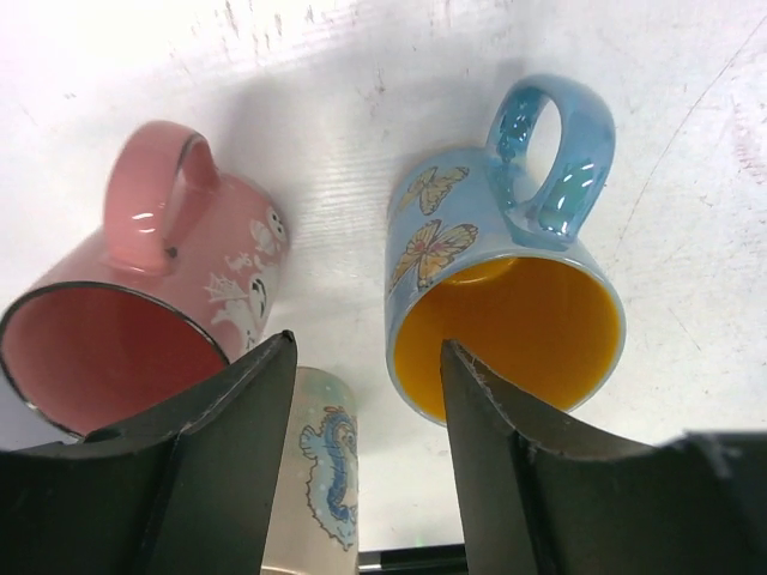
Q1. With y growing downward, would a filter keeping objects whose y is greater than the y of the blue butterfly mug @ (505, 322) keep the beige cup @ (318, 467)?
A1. Yes

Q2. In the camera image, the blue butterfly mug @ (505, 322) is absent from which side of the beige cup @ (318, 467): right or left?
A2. Left

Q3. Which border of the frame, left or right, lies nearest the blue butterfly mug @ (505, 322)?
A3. Right

